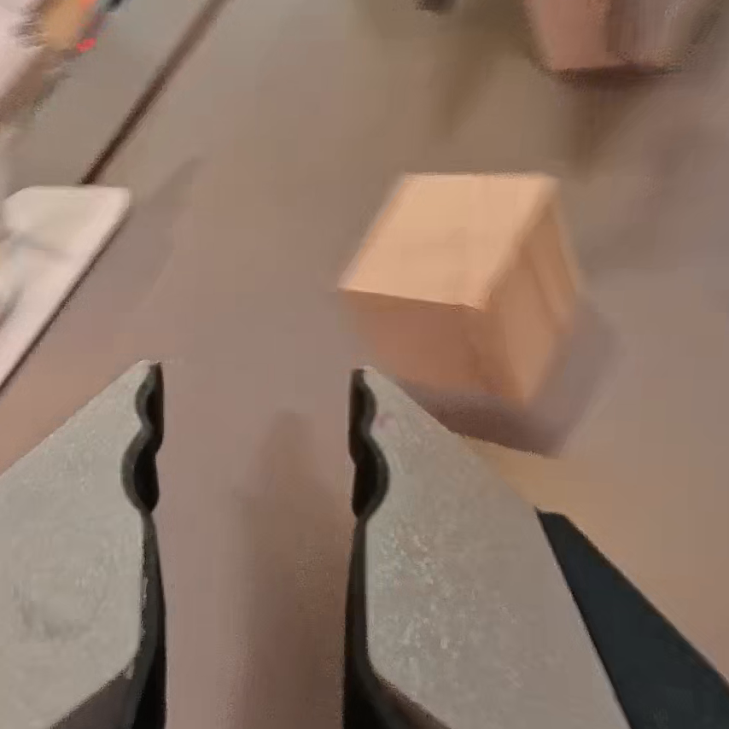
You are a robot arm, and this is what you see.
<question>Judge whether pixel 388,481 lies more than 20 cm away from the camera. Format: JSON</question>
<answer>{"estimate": false}</answer>
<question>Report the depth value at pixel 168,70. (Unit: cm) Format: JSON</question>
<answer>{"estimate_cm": 53}</answer>
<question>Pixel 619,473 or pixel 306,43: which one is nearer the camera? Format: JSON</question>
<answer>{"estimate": "pixel 619,473"}</answer>
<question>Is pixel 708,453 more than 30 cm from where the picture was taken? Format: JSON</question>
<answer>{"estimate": false}</answer>
